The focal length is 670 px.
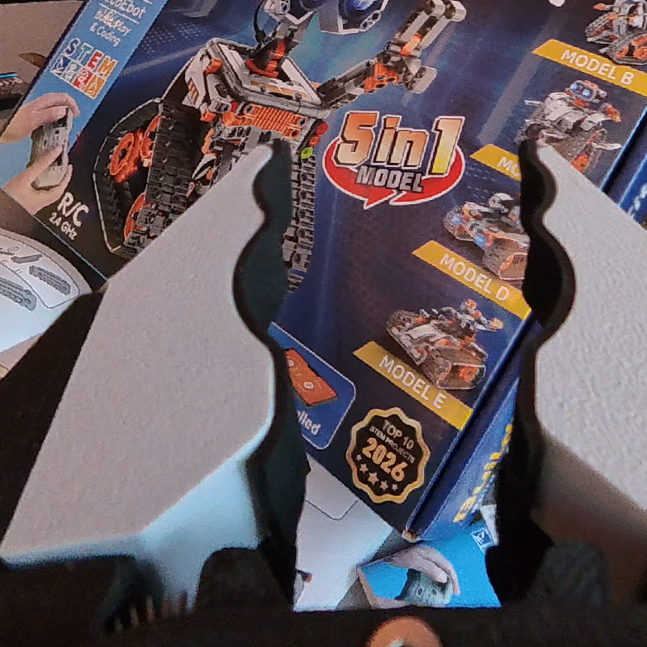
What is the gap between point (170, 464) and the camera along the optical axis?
0.248 feet

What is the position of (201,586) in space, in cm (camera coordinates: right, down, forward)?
(-1.0, 2.2, 6.6)

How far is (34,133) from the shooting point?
0.371 metres

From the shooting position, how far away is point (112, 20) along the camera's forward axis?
1.174 ft

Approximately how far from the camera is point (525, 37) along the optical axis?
233 mm

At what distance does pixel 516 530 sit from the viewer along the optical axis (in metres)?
0.262

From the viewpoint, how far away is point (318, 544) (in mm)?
267

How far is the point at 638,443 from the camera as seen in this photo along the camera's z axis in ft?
0.231

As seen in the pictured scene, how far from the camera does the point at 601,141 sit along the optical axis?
0.215 metres

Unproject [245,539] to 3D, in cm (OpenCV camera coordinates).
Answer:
(-0.7, 2.2, 8.0)

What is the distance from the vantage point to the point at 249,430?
3.04 inches
